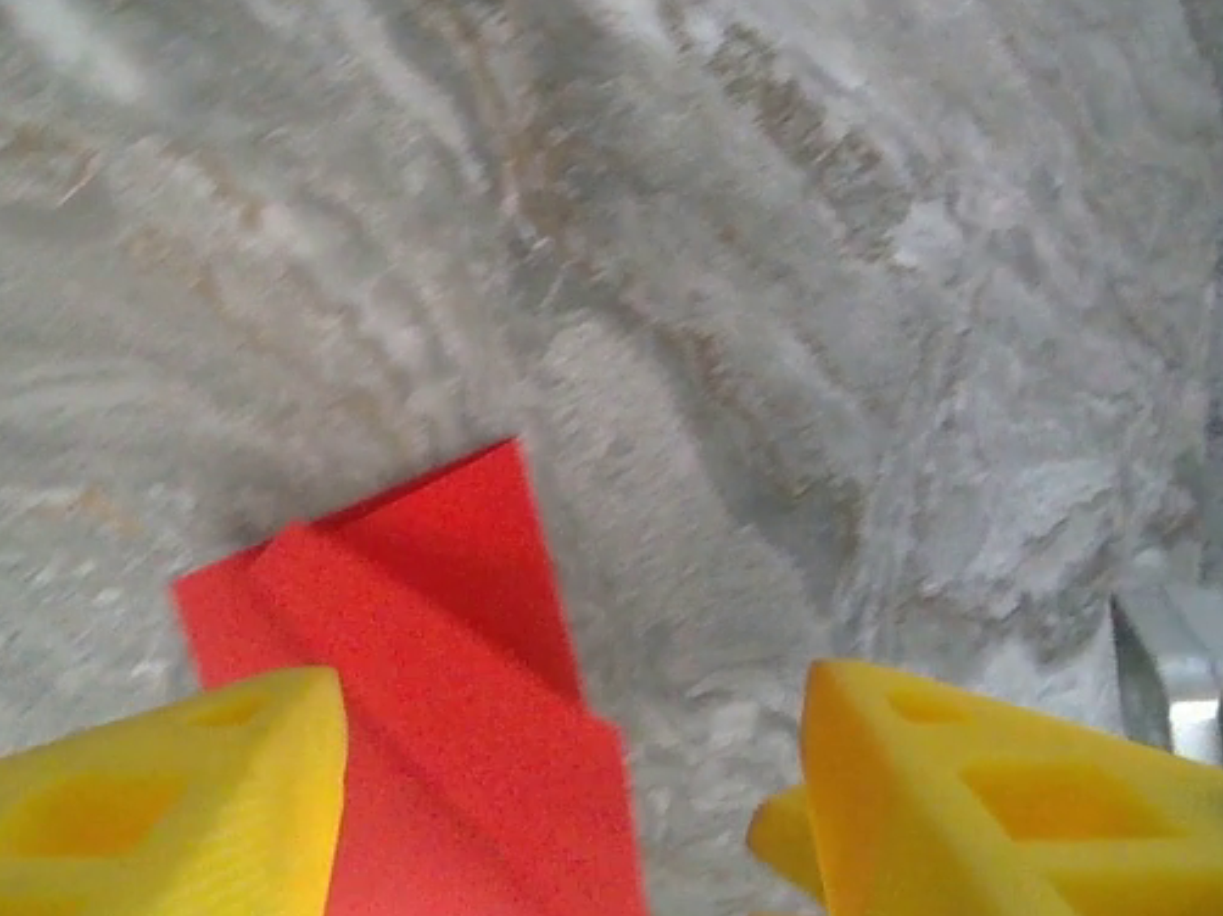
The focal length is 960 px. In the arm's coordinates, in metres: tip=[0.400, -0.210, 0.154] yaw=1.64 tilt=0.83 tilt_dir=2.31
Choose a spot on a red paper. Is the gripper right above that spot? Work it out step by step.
Red paper: pixel (422, 588)
Going straight down, the gripper lands at: (142, 543)
Error right in the picture ~ 0.065 m
Error up in the picture ~ -0.017 m
Picture right, in the arm's axes = (cos(yaw), sin(yaw)) = (cos(1.64), sin(1.64)) = (-0.069, 0.998)
Picture up, in the arm's axes = (-sin(yaw), cos(yaw)) = (-0.998, -0.069)
Move = error right * picture right + error up * picture up = 0.065 * (-0.069, 0.998) + (-0.017) * (-0.998, -0.069) = (0.012, 0.066) m
New position = tip + move = (0.400, -0.210) + (0.012, 0.066) = (0.412, -0.144) m
Length of the move = sqrt(0.012**2 + 0.066**2) = 0.067 m
Lined up (within 0.02 m)? 0.067 >= 0.02, so no
